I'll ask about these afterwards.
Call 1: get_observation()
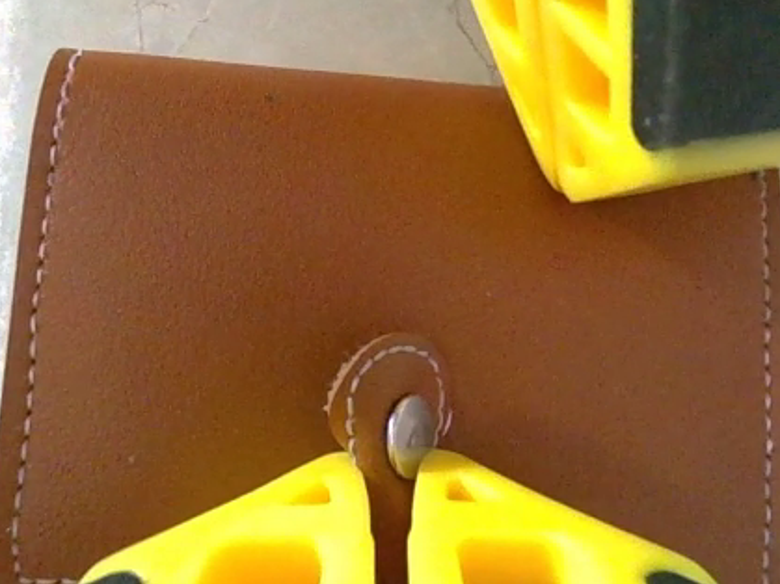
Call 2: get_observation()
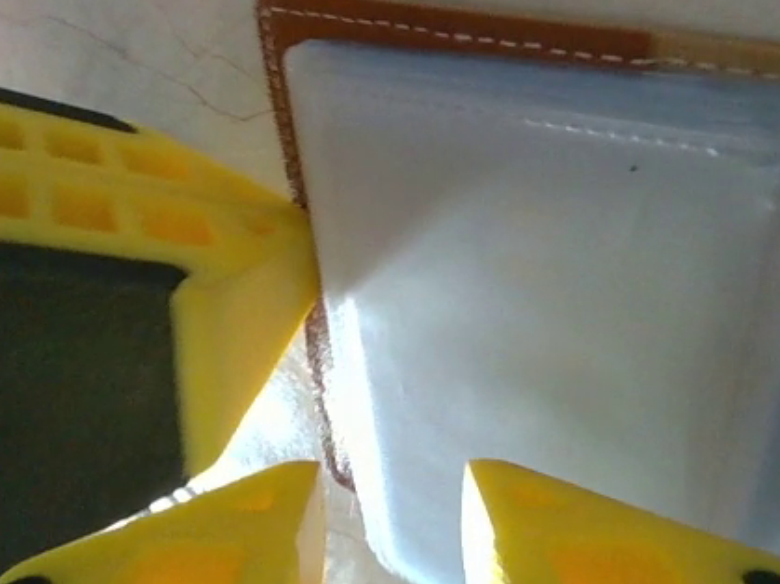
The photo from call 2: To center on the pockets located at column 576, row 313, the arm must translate right.
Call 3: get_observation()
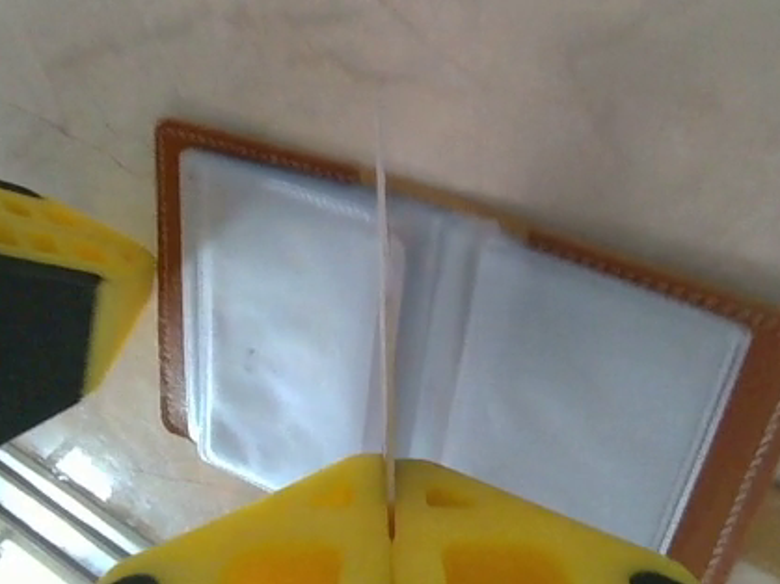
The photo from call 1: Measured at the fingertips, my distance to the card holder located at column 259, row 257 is 3.5 centimeters.
